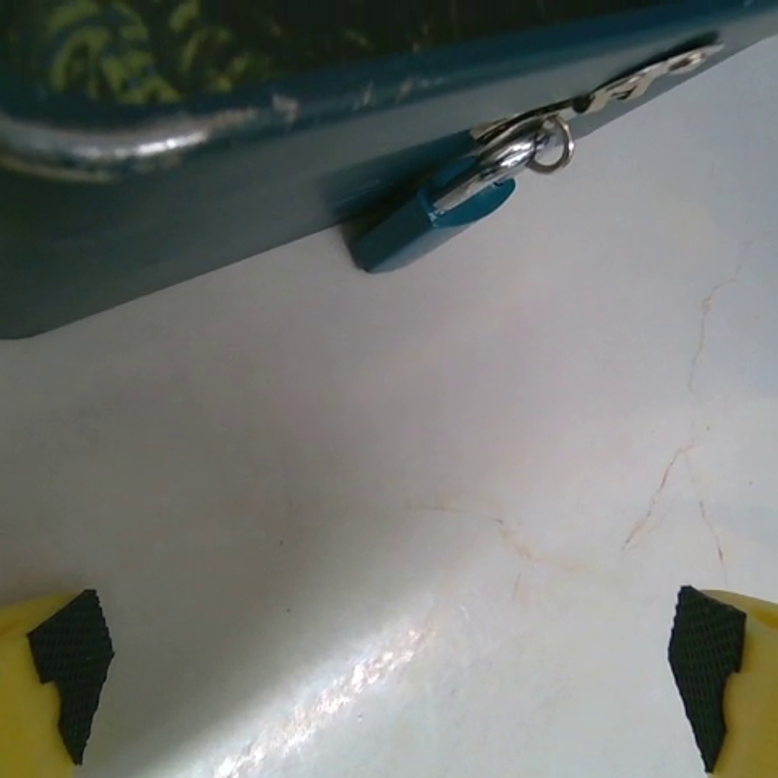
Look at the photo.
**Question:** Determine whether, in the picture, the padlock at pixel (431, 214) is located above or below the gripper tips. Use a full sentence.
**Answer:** In the picture, the padlock at pixel (431, 214) is above the gripper tips.

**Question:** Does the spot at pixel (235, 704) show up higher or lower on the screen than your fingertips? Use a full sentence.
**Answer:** The spot at pixel (235, 704) is lower in the picture.

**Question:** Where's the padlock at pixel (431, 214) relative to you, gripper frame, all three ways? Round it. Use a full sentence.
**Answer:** Seen from the gripper's frame, the fingertips reach the padlock at pixel (431, 214) by moving 0.01 m right, 0.05 m up and 0.05 m forward.

